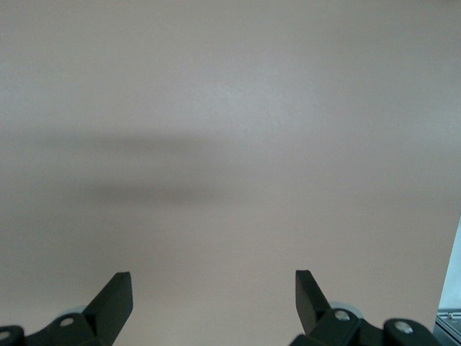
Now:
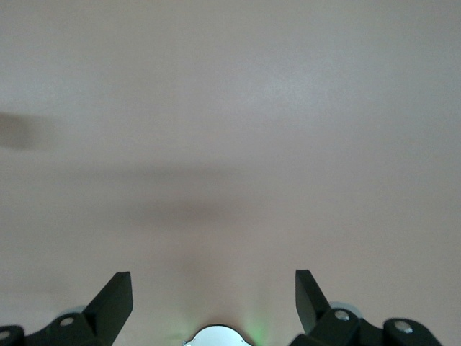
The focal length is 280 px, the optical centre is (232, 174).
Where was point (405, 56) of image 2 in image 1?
[352, 124]
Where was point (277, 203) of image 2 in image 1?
[209, 277]
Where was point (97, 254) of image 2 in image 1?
out of view
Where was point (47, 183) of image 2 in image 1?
out of view
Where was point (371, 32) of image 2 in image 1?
[318, 96]
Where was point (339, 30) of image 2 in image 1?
[284, 91]
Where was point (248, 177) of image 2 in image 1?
[176, 248]
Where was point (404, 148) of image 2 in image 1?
[347, 219]
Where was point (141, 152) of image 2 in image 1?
[41, 217]
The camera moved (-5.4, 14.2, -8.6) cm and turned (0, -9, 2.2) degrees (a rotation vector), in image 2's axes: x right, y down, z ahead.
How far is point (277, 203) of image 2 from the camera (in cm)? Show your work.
In image 1: (209, 277)
Lens distortion: small
Without the rotation = (209, 277) rotated by (0, 9, -2.2) degrees = (257, 277)
Parallax in y = 277 - 203 = 74 px
Pixels from centre = 277 - 174 = 103 px
Depth = (focal length × move down - pixels from centre × move ahead) / parallax = (280 × 14.2 - 103 × (-8.6)) / 74 = (3976 - (-885.8)) / 74 = 4861.8 / 74 = 65.7 cm
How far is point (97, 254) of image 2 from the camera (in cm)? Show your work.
In image 1: out of view, so can't triangulate
Estimated depth ≈ 70.2 cm
